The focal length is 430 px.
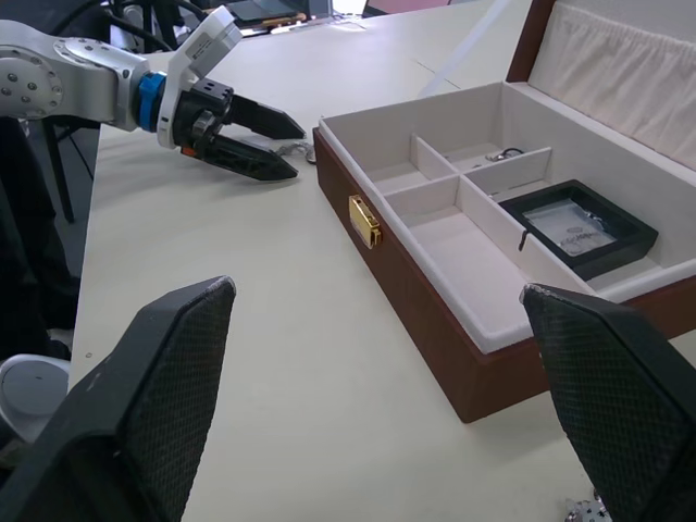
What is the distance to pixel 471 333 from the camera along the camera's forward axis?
0.172 m

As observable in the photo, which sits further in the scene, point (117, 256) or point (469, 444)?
point (117, 256)

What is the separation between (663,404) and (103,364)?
83 millimetres

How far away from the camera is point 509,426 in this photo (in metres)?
0.195

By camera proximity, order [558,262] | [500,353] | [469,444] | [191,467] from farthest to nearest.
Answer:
[558,262]
[469,444]
[500,353]
[191,467]

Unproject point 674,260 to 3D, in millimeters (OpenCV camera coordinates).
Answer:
(192, 0, 244)

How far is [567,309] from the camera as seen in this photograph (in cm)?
8.4

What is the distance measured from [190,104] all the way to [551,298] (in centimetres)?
32.8

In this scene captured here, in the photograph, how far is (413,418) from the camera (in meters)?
0.202

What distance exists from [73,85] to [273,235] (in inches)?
7.87

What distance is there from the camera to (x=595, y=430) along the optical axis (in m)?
0.076

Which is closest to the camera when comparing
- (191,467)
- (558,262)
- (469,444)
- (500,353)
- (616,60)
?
(191,467)

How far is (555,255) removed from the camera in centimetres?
24.3

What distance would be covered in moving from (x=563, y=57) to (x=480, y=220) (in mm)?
150

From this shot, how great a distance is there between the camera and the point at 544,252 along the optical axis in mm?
237

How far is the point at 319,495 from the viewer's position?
17.8 centimetres

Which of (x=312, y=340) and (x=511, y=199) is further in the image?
(x=511, y=199)

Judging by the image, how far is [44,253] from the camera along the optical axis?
97.3 cm

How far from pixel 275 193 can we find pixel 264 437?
20.5 cm

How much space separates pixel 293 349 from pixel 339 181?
0.391 ft

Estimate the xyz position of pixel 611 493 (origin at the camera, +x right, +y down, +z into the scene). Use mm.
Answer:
(46, 40, 72)

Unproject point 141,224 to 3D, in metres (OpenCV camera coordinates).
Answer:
(-0.158, -0.028, 0.326)

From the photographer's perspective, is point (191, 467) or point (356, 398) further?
point (356, 398)
